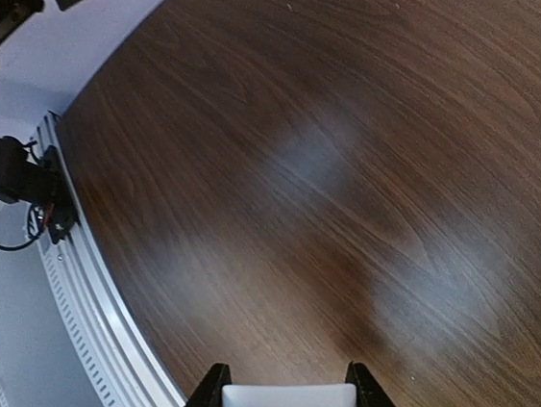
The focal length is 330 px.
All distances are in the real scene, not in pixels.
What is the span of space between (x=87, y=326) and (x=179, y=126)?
29.3cm

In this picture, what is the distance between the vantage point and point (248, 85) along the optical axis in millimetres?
369

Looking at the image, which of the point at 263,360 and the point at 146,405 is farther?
the point at 146,405

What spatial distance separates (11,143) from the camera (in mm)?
363

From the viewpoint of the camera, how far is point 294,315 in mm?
281

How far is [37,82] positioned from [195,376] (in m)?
0.598

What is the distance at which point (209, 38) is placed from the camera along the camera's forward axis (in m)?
0.421

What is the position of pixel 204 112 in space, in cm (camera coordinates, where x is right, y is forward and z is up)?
(-8.1, 38.3, 11.1)

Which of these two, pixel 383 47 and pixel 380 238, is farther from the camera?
pixel 383 47

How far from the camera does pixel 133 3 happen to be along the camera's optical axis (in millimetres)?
496

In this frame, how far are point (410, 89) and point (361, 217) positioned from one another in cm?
14.1

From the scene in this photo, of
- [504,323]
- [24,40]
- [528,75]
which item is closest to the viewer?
[504,323]

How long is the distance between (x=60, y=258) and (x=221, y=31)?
1.348 feet

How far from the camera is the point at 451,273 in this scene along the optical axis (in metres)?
0.240

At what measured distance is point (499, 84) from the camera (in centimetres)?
25.8

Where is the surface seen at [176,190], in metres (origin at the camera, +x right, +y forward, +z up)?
(-0.109, 0.368, 0.015)

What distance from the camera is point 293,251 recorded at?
0.297 m

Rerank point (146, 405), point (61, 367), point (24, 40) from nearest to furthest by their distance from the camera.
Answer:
1. point (146, 405)
2. point (61, 367)
3. point (24, 40)

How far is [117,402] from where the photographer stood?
0.325 m

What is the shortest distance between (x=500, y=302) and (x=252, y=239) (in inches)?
9.32

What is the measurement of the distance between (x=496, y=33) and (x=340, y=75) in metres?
0.194

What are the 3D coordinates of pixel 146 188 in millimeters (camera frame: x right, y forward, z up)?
(-155, 388, 19)

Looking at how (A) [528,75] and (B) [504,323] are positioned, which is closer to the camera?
(B) [504,323]
